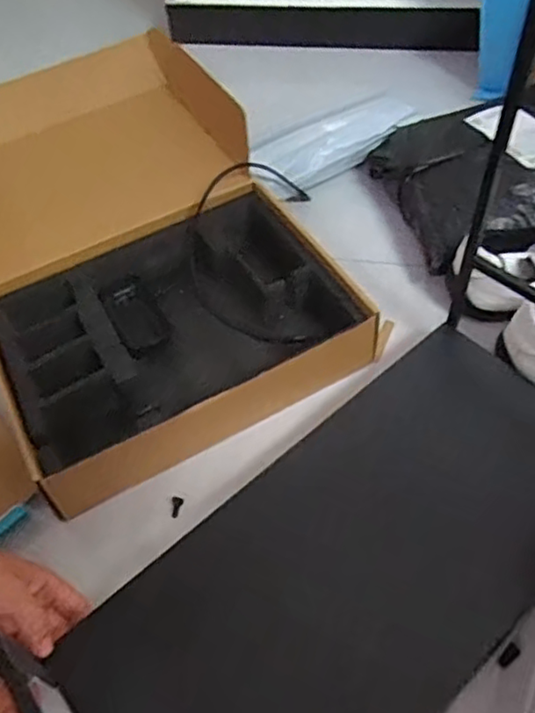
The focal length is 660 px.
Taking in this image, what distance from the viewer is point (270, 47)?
3.684 feet

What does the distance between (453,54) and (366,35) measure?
0.148m

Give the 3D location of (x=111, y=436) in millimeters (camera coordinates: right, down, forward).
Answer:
(-161, 82, 677)

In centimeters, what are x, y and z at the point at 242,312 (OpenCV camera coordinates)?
(-3.0, -5.2, 75.3)

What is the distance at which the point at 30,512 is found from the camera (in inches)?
25.05

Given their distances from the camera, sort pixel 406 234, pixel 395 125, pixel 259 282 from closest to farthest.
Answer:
pixel 259 282 → pixel 406 234 → pixel 395 125

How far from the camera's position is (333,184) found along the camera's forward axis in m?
0.879

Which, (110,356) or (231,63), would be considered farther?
(231,63)

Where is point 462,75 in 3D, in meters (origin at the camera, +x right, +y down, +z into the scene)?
(0.321, -0.462, 1.057)

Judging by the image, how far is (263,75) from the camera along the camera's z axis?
44.76 inches

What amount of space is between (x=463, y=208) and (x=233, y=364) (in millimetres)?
321

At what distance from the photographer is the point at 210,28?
112.6 centimetres

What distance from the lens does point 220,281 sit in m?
0.760

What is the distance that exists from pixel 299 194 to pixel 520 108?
299 millimetres

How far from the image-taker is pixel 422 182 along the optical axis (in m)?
0.798

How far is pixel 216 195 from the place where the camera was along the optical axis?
0.788m

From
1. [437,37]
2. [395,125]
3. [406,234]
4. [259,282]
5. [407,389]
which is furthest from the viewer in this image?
[437,37]

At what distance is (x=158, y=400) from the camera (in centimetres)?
68.3

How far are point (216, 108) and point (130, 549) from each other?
51.8 centimetres

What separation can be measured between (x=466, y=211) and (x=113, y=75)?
51.8cm

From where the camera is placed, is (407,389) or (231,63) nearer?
(407,389)

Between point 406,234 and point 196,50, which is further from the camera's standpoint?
point 196,50

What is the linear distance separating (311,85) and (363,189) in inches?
14.05
